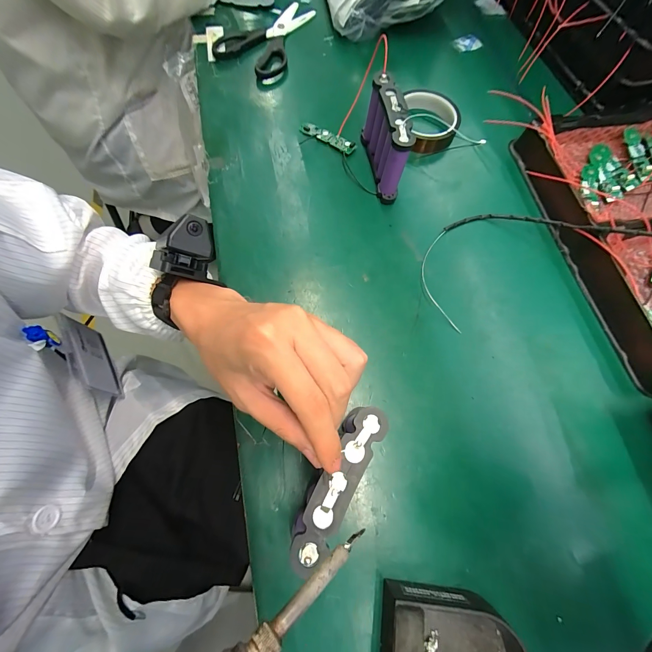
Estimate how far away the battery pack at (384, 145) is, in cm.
35.6
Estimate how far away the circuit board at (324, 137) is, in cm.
40.3
